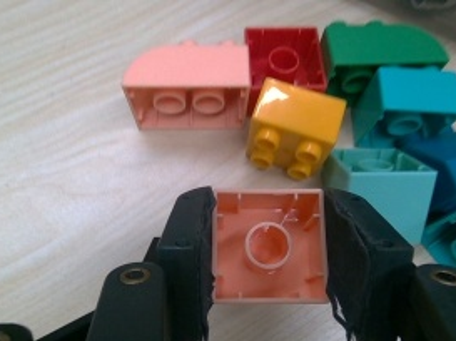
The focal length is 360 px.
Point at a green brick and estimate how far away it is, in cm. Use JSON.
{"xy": [381, 45], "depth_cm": 14.4}
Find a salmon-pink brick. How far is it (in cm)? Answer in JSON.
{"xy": [268, 246], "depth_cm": 10.8}
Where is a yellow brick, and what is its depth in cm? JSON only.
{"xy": [294, 126], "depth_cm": 13.1}
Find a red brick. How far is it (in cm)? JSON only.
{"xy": [284, 54], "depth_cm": 15.4}
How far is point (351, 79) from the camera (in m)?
0.15
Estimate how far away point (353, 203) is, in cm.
9.4
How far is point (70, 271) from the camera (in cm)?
14.2
